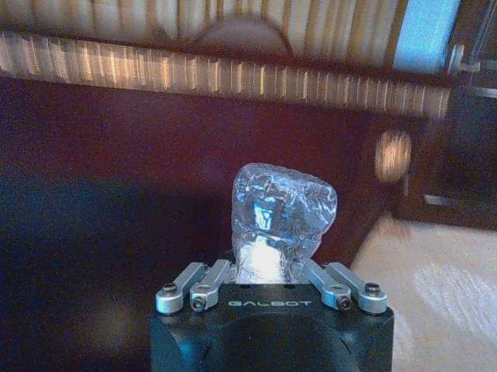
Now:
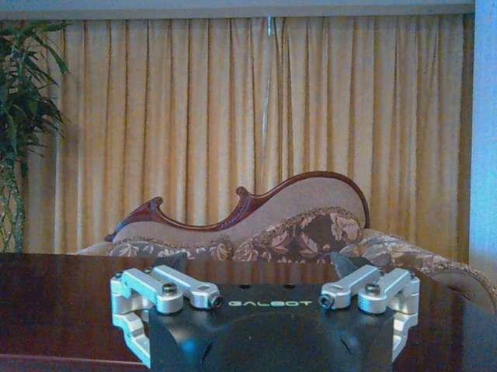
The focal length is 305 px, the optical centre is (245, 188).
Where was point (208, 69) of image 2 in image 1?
out of view
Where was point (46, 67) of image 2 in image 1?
out of view
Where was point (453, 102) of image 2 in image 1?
out of view
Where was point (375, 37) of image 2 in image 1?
out of view
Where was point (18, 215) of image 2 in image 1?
out of view
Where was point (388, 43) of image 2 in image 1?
out of view
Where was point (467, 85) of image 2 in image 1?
out of view
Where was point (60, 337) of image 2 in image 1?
out of view
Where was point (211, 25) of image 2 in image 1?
out of view
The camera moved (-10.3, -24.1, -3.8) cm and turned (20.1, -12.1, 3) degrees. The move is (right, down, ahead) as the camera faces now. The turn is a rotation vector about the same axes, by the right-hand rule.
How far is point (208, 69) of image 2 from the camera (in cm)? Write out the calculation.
In image 1: out of view, so can't triangulate
Depth ~ 249.5 cm
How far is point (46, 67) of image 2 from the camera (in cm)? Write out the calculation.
In image 1: out of view, so can't triangulate
Depth ~ 252.4 cm
